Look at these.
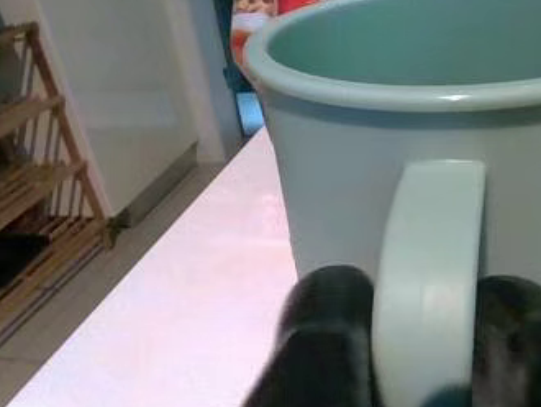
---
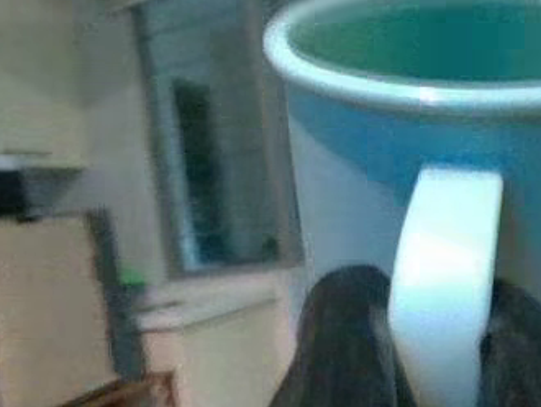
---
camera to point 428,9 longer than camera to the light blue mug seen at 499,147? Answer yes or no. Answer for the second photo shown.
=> Yes
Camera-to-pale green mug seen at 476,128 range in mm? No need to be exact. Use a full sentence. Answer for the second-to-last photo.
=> Looking through the camera, the pale green mug seen at 476,128 is about 95 mm away.
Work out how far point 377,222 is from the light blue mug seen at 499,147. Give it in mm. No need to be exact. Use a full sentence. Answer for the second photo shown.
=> From point 377,222 to the light blue mug seen at 499,147 it is 23 mm.
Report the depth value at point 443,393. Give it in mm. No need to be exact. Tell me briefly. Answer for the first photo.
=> The depth of point 443,393 is 76 mm.
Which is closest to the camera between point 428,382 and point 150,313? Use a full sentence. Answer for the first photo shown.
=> Of point 428,382 and point 150,313, the camera is closer to point 428,382.
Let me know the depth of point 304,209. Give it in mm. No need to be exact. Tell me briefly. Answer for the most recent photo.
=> Point 304,209 sits 121 mm from the camera.
